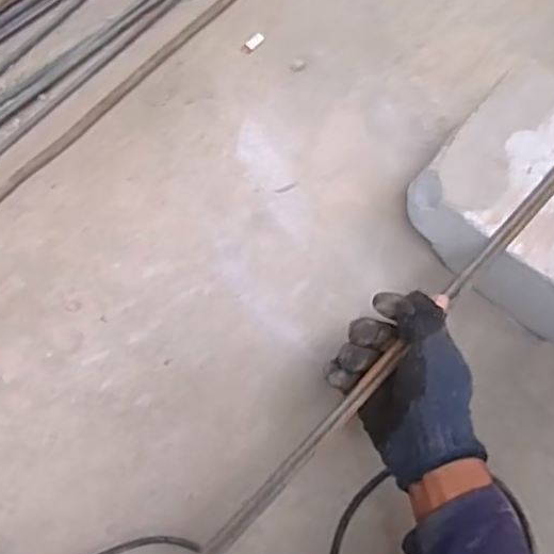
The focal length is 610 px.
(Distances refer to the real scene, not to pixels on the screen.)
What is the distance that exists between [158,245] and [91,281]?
77mm

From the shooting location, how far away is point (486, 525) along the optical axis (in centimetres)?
43.1

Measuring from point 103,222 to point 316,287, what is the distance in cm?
22.4

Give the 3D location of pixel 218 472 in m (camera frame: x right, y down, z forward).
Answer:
(-0.060, 0.176, 0.572)

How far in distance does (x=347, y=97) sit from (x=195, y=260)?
0.803 ft

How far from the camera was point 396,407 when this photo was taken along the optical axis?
479mm

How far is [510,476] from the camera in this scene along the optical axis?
24.62 inches

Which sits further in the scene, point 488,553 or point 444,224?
point 444,224

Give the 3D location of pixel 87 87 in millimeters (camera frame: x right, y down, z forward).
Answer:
(-207, -205, 622)

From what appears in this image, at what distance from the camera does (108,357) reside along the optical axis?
1.902ft

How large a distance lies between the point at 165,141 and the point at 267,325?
0.220 m

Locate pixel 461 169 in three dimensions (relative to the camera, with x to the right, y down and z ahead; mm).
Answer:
(152, -96, 558)

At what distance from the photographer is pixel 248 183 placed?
0.638 meters

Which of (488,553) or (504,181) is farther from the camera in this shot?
(504,181)

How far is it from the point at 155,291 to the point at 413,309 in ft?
0.808

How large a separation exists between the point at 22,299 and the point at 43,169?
5.38 inches

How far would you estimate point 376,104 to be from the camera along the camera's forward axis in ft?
2.224

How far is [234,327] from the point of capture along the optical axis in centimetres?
60.2

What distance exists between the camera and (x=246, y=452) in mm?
578

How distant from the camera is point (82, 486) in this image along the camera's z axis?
0.552m
